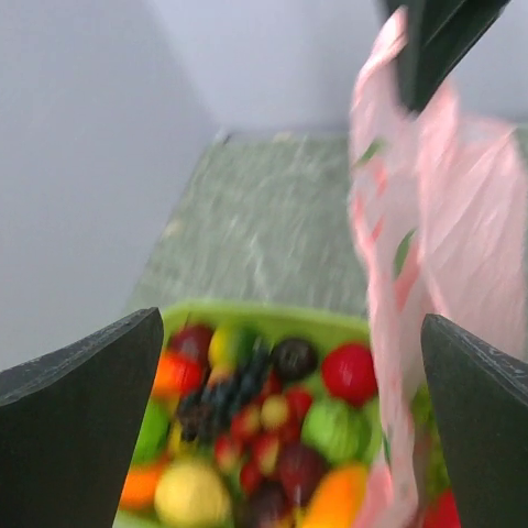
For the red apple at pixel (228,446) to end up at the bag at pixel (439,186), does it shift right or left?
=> Right
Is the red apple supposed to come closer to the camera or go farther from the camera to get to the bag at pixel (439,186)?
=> Closer
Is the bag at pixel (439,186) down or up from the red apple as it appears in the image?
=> Up
